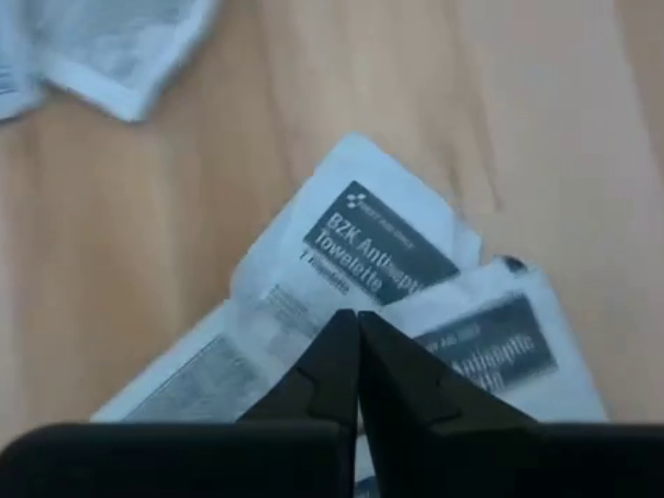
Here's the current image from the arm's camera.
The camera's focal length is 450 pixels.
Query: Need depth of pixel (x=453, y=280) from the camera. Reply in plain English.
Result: The distance from the camera to pixel (x=453, y=280) is 118 mm.
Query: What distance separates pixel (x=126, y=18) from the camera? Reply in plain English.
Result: Pixel (x=126, y=18) lies at roughly 124 mm from the camera.
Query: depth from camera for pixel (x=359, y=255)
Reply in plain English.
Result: Seen from the camera, pixel (x=359, y=255) lies at a depth of 118 mm.
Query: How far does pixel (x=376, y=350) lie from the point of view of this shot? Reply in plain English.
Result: In camera coordinates, pixel (x=376, y=350) has a depth of 84 mm.
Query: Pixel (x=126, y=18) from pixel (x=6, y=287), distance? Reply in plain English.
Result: The estimated distance from pixel (x=6, y=287) to pixel (x=126, y=18) is 80 mm.
